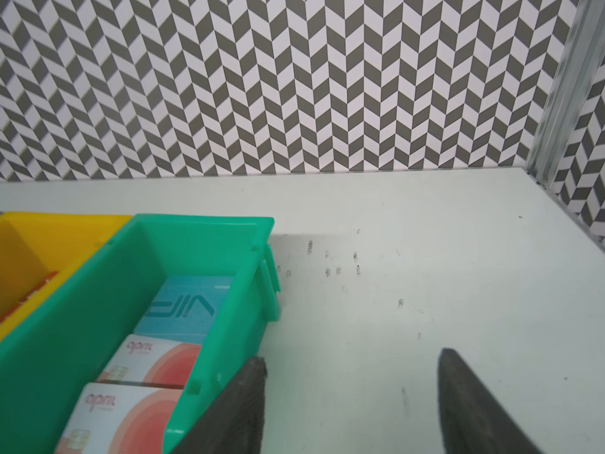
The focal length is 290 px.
How far forward along the gripper's pointing direction does the green bin @ (6, 409) sit relative to the gripper's fingertips? -> 2.3cm
If I want the jaws centered on the green bin @ (6, 409) vertically in the wrist view, how far up or down do I go? -> 6.2cm down
Which way must you shift to be aligned with the green bin @ (6, 409): left or right? -> left
